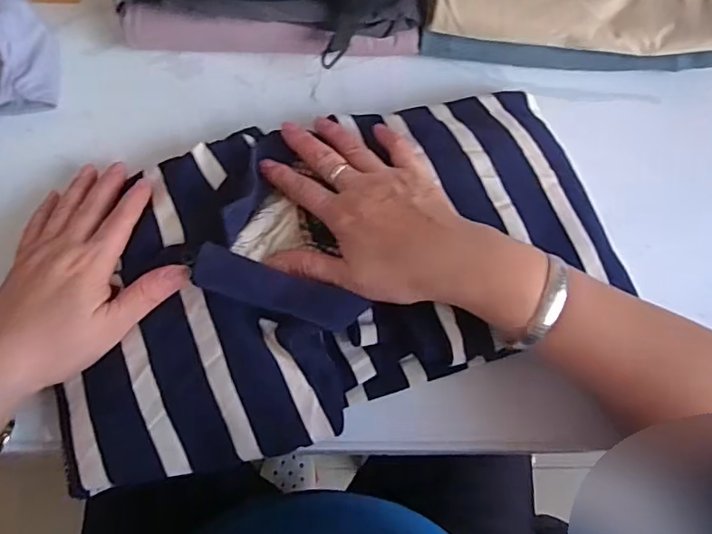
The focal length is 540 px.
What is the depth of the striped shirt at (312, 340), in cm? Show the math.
Opposite edges: (56, 391), (597, 212)
Actual size ≈ 39.5 cm
Size in the image = √((597 − 56)² + (391 − 212)²) = 570 px
Distance = focal length × actual size ÷ size in the image = 540 × 39.5 ÷ 570 = 37.4 cm
